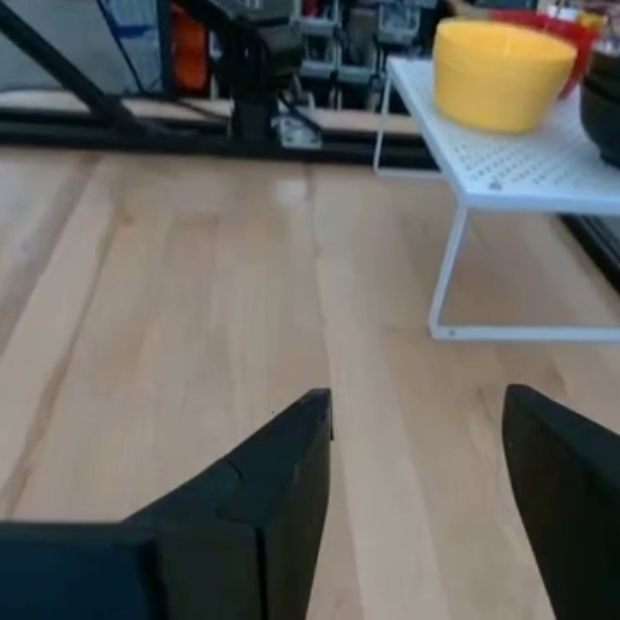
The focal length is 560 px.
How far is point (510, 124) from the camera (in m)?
0.46
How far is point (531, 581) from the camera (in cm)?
31.5
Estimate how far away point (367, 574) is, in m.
0.31
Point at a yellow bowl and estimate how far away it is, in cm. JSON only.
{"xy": [503, 62], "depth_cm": 42.6}
